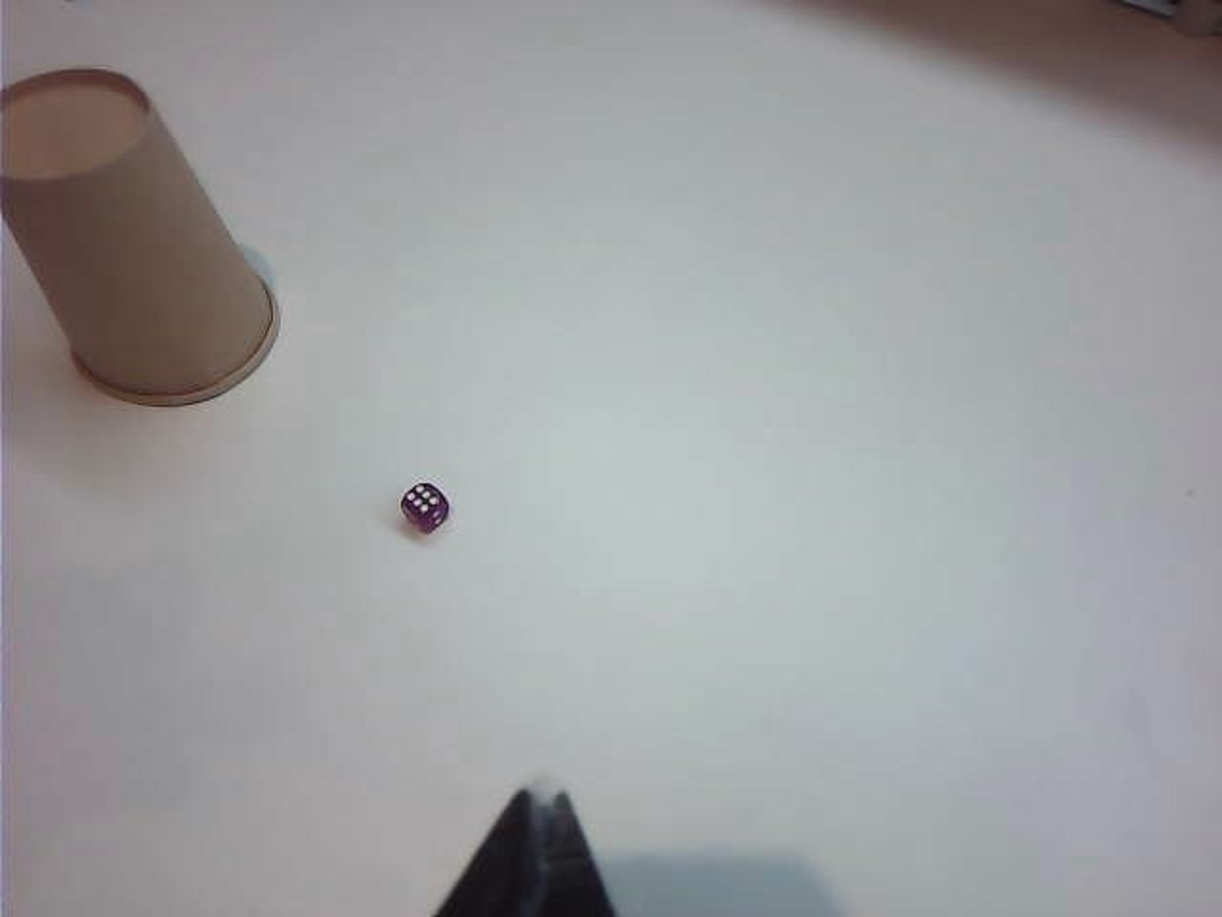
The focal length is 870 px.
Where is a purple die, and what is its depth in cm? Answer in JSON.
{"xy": [424, 505], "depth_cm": 29.0}
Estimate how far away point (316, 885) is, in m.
0.239
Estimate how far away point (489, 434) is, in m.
0.321
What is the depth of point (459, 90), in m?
0.425
